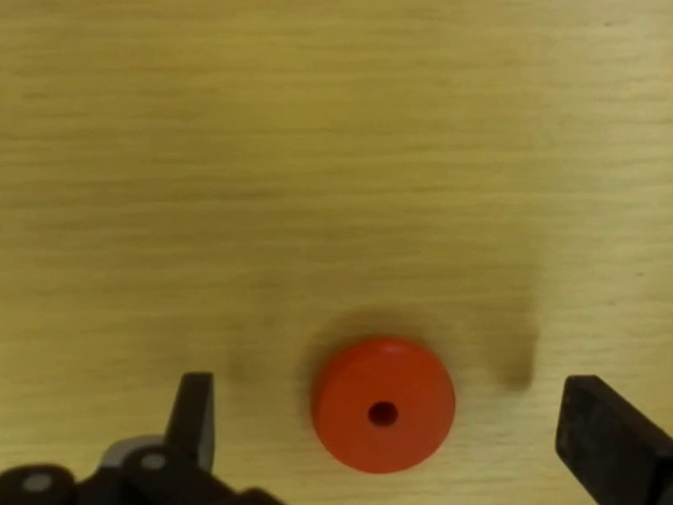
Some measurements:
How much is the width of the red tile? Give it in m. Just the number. 0.037
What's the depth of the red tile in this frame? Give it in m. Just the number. 0.165
